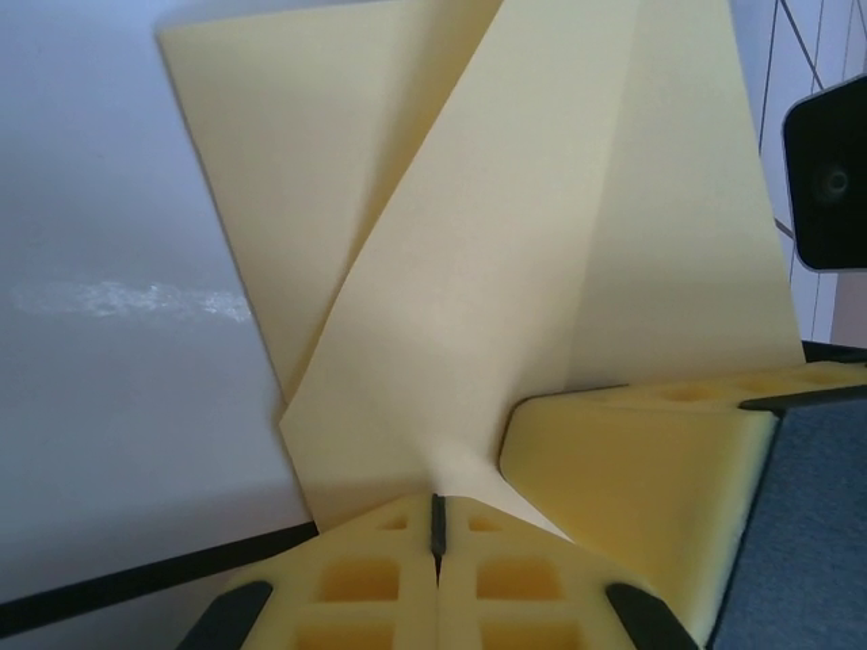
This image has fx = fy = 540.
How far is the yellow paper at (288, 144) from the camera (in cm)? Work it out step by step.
Physical size: about 3.3 cm
Edges: (175, 85), (387, 197)
Apparent size = sqrt((387 - 175)^2 + (197 - 85)^2) = 240 px
Depth = focal length * physical size / apparent size = 540 * 3.3 / 240 = 7.4 cm
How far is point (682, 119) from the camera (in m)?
0.125
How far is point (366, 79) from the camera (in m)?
0.083
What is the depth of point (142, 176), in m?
0.064
